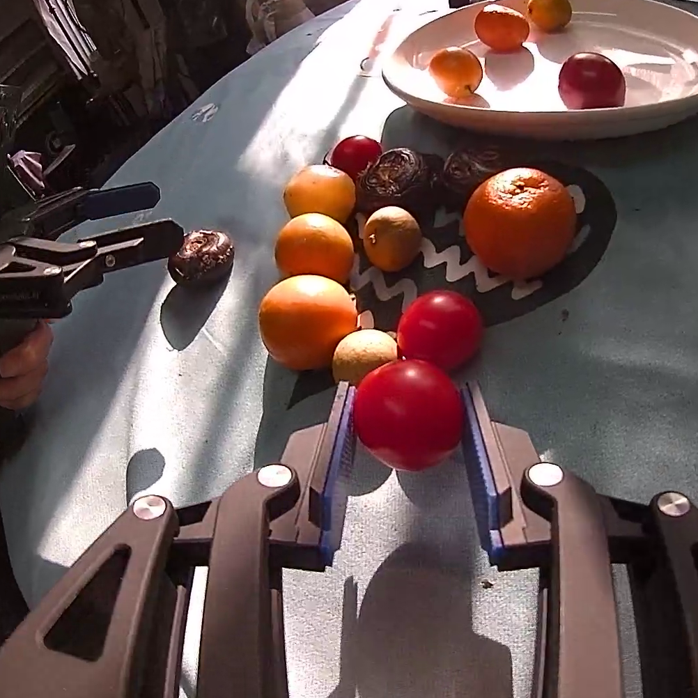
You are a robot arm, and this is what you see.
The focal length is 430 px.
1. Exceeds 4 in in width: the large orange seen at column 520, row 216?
No.
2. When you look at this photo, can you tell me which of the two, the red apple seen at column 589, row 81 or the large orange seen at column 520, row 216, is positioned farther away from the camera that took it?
The red apple lies farther out.
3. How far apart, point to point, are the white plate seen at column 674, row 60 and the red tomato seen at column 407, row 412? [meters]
Looks like 0.314 m.
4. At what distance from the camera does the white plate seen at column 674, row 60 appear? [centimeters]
It's roughly 24.3 cm from the lens.
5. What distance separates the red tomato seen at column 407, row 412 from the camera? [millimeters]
Maybe 104 mm.
